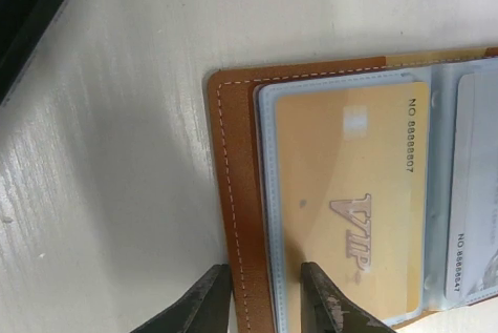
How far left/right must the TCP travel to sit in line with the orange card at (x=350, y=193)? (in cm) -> 2.9 cm to the right
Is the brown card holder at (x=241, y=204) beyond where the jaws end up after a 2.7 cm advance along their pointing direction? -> No
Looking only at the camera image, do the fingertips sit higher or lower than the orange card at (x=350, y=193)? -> Lower
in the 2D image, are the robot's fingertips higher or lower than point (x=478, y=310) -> Higher
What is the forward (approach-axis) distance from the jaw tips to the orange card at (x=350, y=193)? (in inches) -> 0.7 in
